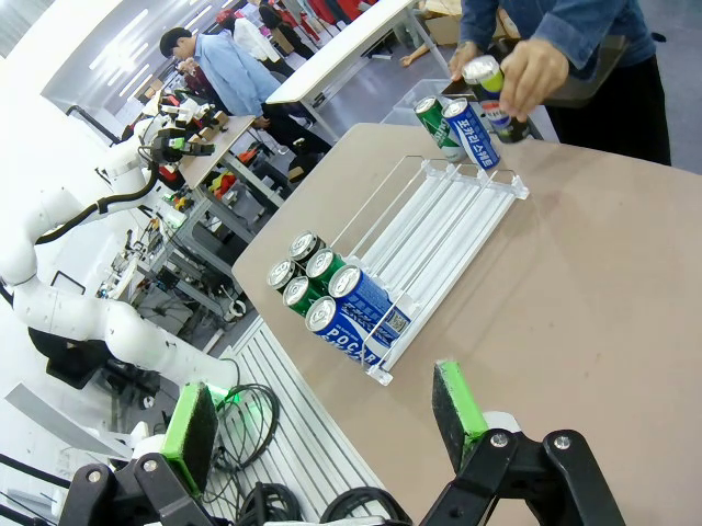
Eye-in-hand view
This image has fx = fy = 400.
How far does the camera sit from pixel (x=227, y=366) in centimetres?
~106.0 cm.
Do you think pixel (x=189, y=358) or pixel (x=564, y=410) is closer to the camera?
Pixel (x=564, y=410).
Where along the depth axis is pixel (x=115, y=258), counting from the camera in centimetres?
~240.8 cm.
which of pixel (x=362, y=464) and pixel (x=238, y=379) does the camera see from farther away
Pixel (x=238, y=379).
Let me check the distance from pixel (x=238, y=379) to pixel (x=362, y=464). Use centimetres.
~50.3 cm.
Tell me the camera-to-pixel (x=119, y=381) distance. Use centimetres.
~330.9 cm.
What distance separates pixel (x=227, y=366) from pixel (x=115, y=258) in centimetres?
~188.5 cm.
